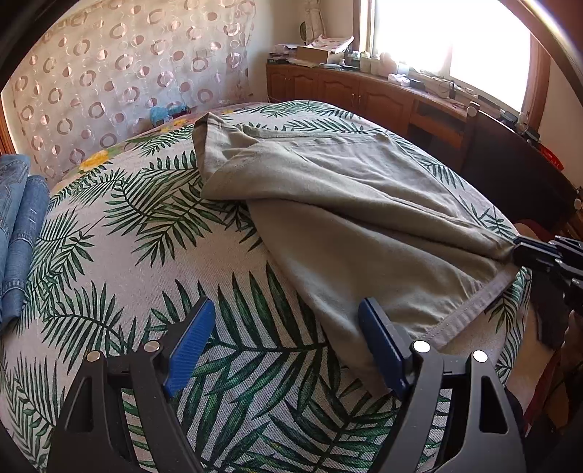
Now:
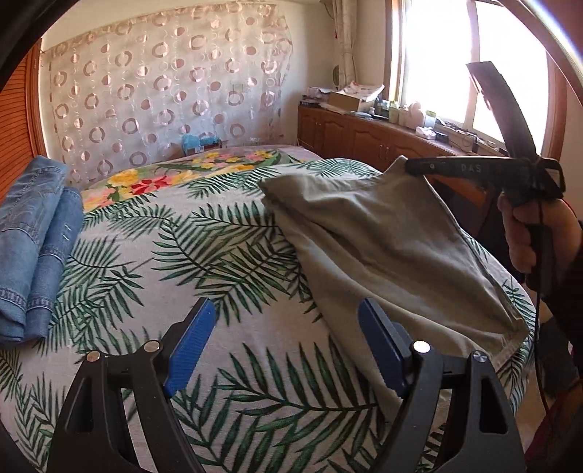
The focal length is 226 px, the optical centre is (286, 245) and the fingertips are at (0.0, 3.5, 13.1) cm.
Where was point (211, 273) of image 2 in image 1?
[153, 217]
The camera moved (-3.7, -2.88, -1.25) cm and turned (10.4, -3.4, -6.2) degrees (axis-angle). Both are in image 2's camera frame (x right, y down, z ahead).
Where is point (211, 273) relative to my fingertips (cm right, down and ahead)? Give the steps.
In image 1: (153, 217)
Lens distortion: too large to triangulate
Depth ~ 18.9 cm
Right of the camera ~ -6.5 cm
Down from the camera ~ 2.5 cm
From the fingertips = (right, down, depth) - fingertips = (-6.5, 2.5, 18.9) - (0.0, 3.5, 13.1) = (-6.5, -1.0, 5.8) cm
Between the fingers? no
